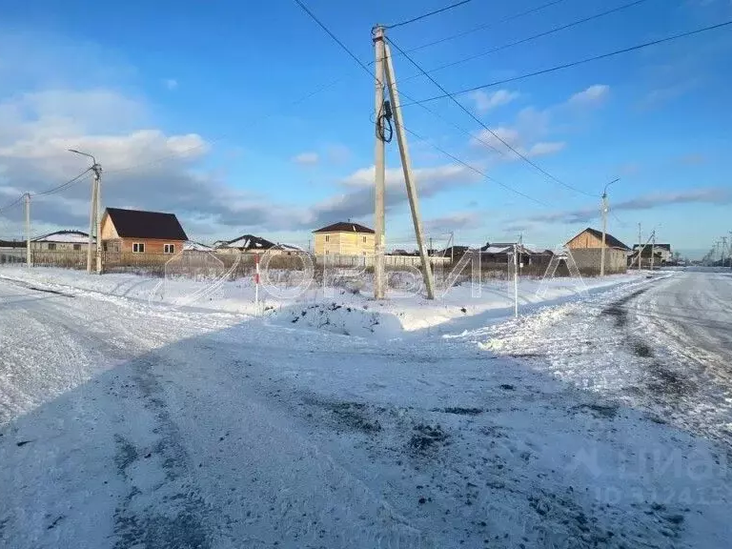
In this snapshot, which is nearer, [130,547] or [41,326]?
[130,547]

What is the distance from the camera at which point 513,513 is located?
3.05m

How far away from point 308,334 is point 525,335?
470 cm

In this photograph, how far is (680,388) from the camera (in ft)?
19.8

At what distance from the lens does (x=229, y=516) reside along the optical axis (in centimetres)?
299

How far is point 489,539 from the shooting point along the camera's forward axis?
278cm

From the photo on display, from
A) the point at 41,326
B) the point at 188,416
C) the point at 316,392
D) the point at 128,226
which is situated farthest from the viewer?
the point at 128,226

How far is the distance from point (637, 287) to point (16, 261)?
2537 inches

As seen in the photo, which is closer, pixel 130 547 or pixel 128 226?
pixel 130 547

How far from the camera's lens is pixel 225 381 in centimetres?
611

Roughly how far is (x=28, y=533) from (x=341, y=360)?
4963mm

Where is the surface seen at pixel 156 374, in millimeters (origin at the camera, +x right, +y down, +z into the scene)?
(-2923, 1394, 6442)

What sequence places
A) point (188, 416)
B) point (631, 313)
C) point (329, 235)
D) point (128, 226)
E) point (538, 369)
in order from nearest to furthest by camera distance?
point (188, 416), point (538, 369), point (631, 313), point (128, 226), point (329, 235)

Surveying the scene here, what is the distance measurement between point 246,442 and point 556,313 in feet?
40.7

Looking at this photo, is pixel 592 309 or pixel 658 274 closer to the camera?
pixel 592 309

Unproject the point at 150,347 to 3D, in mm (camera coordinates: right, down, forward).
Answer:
(-3845, 1301, 8214)

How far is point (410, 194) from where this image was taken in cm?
1455

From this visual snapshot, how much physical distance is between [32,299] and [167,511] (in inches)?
654

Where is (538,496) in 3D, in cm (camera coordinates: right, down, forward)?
(124, 158, 327)

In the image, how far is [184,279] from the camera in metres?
25.1

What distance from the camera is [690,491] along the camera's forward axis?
3.33 metres

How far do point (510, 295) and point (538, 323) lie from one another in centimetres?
860

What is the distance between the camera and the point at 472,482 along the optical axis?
11.3ft
